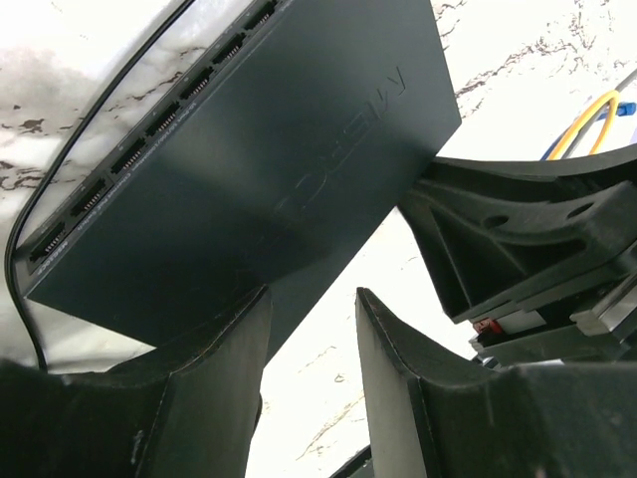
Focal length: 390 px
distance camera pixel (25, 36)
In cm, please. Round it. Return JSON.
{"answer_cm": 10}
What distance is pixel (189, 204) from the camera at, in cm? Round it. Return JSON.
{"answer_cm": 12}
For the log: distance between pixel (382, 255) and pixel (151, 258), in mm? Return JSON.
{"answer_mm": 152}
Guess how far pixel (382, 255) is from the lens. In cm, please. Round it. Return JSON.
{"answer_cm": 24}
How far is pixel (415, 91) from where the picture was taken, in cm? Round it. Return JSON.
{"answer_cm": 16}
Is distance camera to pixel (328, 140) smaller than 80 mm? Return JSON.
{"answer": false}
